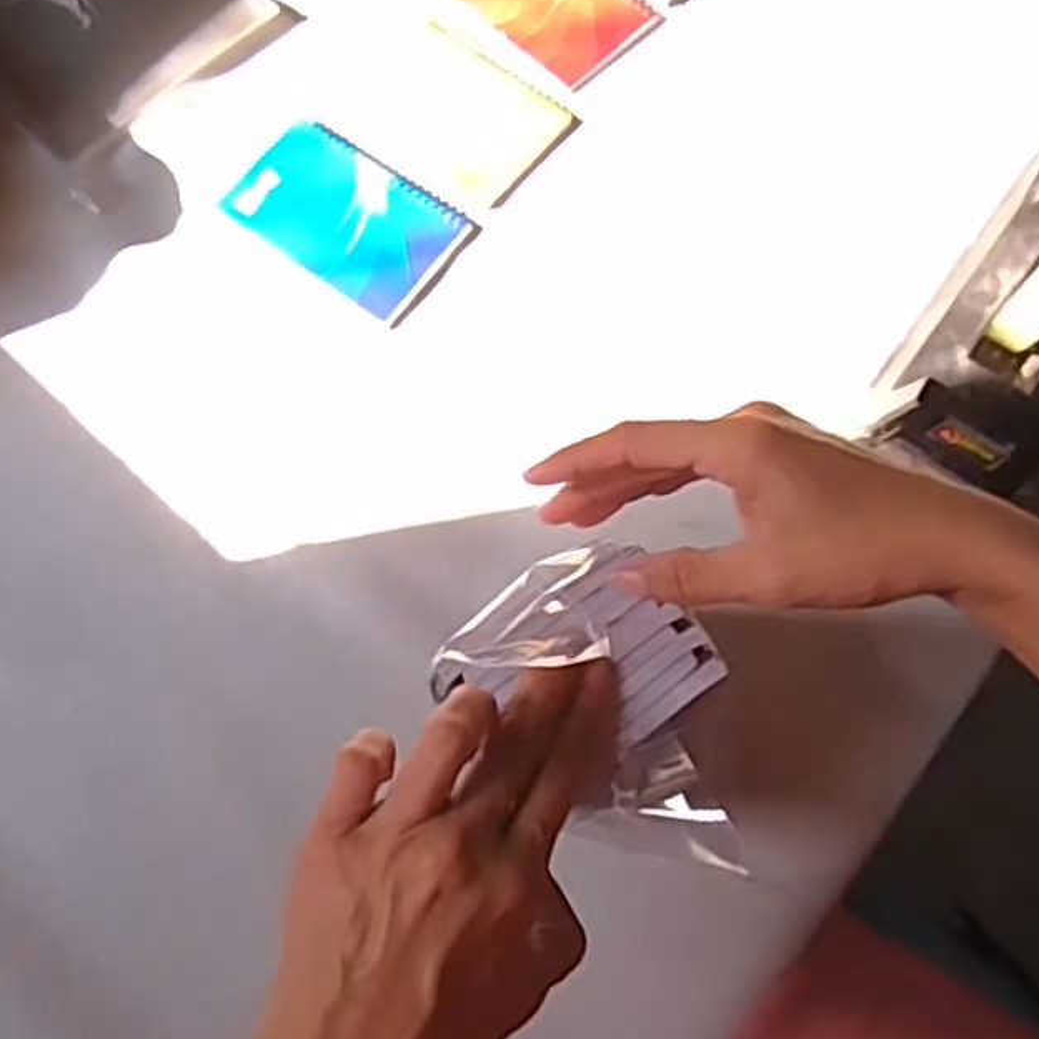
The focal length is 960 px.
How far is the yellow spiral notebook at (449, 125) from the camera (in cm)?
57.8
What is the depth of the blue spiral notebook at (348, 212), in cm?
56.0
